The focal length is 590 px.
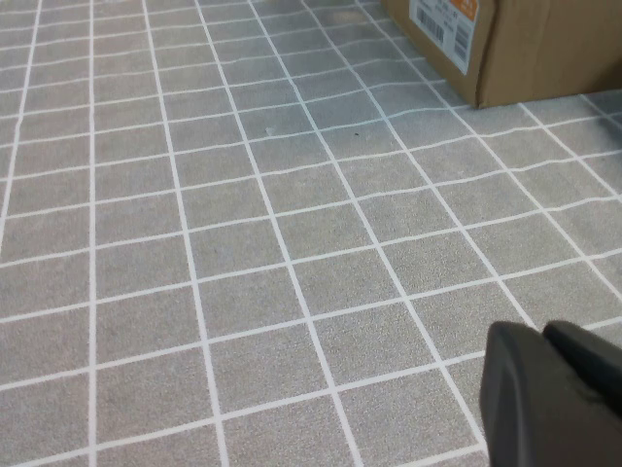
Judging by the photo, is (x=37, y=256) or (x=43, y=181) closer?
(x=37, y=256)

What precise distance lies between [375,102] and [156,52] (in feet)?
0.625

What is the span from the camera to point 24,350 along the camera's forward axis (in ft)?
0.862

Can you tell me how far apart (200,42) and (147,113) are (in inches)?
4.58

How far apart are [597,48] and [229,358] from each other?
0.316 m

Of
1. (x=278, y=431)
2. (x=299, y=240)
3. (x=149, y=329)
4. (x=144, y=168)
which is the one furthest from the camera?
(x=144, y=168)

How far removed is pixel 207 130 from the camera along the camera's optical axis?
39.6cm

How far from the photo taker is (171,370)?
25.4cm

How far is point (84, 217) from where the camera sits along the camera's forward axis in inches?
13.01

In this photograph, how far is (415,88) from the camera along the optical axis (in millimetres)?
435

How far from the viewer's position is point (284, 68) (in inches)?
18.18

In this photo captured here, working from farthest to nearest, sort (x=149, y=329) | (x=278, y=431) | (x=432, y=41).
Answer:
1. (x=432, y=41)
2. (x=149, y=329)
3. (x=278, y=431)

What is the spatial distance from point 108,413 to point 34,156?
20.6 cm

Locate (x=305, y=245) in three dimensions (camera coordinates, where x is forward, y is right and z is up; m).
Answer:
(0.311, -0.001, 0.000)

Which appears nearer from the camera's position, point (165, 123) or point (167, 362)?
point (167, 362)

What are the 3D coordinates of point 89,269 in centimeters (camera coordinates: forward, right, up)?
(30.0, -11.0, -1.2)

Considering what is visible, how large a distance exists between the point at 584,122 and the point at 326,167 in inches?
7.10

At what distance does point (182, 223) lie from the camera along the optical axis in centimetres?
32.6

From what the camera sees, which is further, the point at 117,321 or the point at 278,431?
the point at 117,321

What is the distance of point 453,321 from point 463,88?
21.1 centimetres

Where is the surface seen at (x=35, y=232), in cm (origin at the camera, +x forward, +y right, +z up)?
(32.2, -14.7, 0.8)

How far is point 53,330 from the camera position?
27.1 centimetres

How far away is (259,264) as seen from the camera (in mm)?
301
